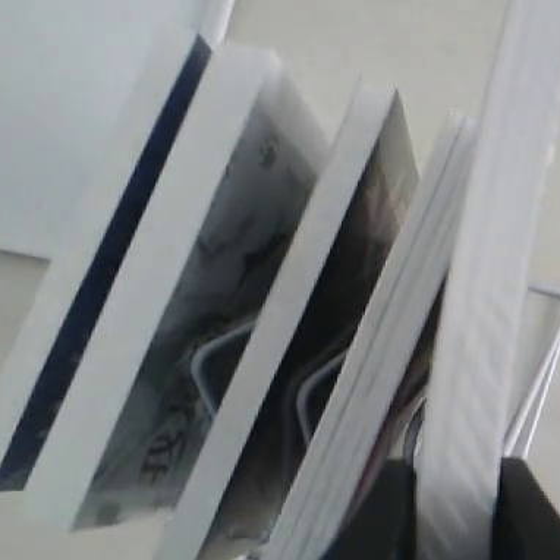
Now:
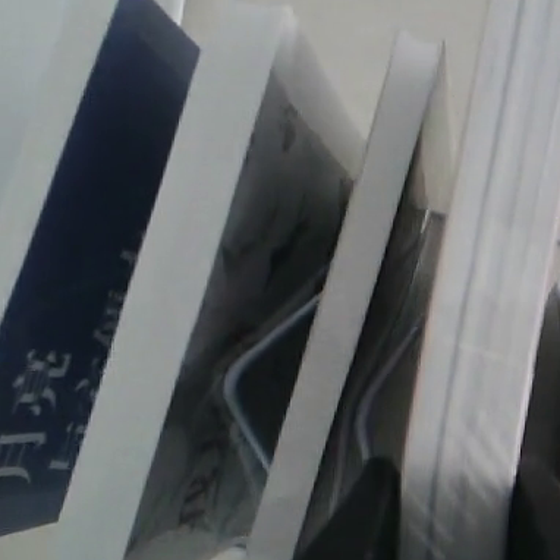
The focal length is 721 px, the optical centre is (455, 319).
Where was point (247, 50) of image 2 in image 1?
[237, 88]
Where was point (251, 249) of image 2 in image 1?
[227, 248]
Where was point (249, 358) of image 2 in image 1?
[218, 341]
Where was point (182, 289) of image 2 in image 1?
[162, 271]
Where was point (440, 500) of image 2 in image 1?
moved
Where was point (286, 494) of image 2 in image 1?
[224, 441]
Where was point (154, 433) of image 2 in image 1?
[125, 384]
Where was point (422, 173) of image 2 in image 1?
[376, 198]
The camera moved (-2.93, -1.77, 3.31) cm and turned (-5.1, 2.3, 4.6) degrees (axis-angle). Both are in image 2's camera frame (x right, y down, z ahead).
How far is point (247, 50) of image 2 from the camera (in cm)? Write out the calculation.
Same point in image 1: (237, 88)
Lens distortion: small
With the camera's turn undone = (237, 88) rotated by (5.1, -2.3, -4.6) degrees = (176, 32)
Disparity in x = 176 − 247 = -71 px
Pixels from centre = 176 − 455 = -279 px
Depth = (focal length × move right − pixels from centre × move ahead) / disparity = (721 × (-2.93) − (-279) × 3.31) / (-71) = (-2112.53 − (-923.49)) / (-71) = -1189.04 / (-71) = 16.7 cm
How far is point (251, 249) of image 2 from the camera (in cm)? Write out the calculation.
Same point in image 1: (227, 248)
Lens distortion: small
With the camera's turn undone = (227, 248) rotated by (5.1, -2.3, -4.6) degrees = (184, 201)
Disparity in x = 184 − 251 = -67 px
Pixels from centre = 184 − 455 = -271 px
Depth = (focal length × move right − pixels from centre × move ahead) / disparity = (721 × (-2.93) − (-271) × 3.31) / (-67) = (-2112.53 − (-897.01)) / (-67) = -1215.52 / (-67) = 18.1 cm
